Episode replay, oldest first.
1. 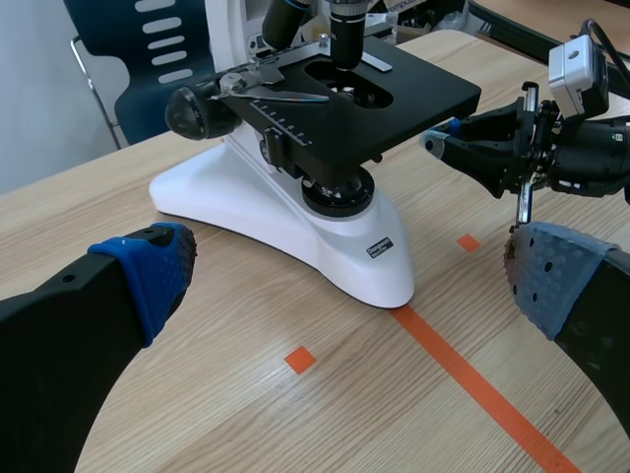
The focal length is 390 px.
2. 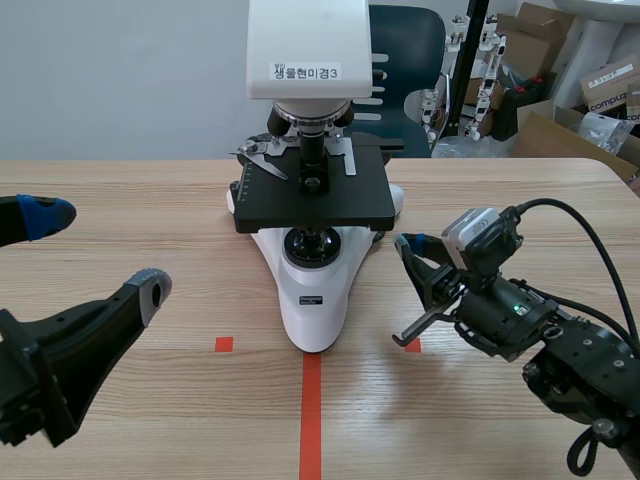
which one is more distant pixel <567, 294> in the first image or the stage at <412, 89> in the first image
the stage at <412, 89> in the first image
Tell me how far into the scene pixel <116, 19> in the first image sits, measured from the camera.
100.8 cm
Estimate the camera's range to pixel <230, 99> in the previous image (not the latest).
27.5 cm
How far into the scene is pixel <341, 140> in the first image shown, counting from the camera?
23.1 cm
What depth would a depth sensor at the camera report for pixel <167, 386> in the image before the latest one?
31.3 cm
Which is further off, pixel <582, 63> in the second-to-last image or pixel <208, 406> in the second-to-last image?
pixel <208, 406> in the second-to-last image
